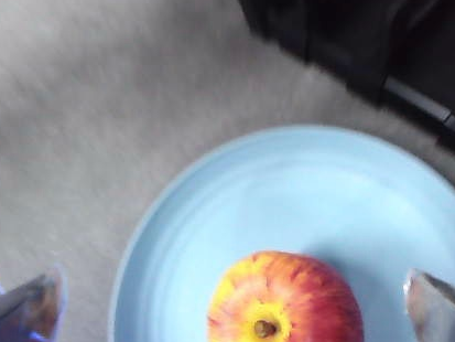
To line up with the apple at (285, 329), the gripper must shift right.
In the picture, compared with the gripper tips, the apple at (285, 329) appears lower.
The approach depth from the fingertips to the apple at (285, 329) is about 5.1 centimeters.
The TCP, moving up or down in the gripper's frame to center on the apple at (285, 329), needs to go 5.4 centimeters down.
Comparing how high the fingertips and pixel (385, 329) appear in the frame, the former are higher.
